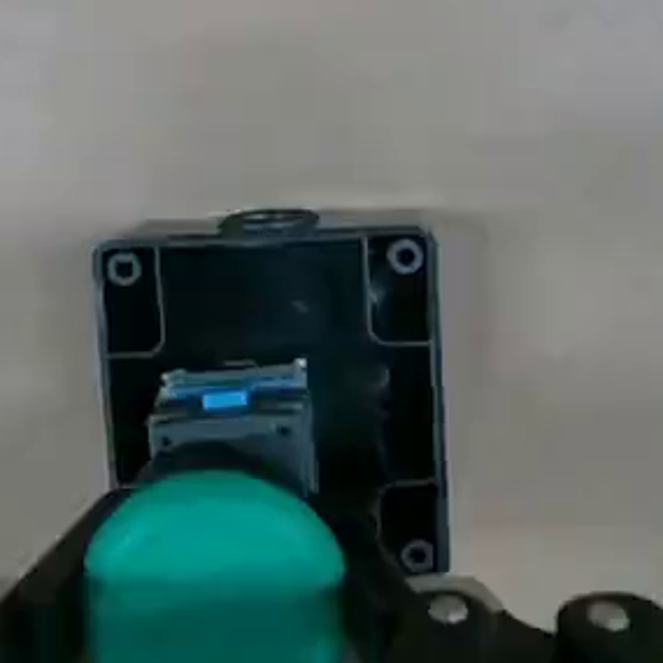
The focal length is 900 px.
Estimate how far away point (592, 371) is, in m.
0.213
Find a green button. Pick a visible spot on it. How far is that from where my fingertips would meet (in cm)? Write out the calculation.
Where the fingertips would meet: at (232, 519), depth ~ 15.6 cm
Green button: at (215, 571), depth ~ 12.8 cm
Ahead = object depth - fingertip depth = 12.8 - 15.6 = -2.8 cm
Right of the fingertips ~ -0.1 cm
Down from the fingertips ~ -0.2 cm
Straight-line distance = sqrt(ahead**2 + right**2 + down**2) = sqrt((-2.8)**2 + (-0.1)**2 + (-0.2)**2) = 2.8 cm
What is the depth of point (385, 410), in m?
0.187
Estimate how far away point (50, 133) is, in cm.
21.8
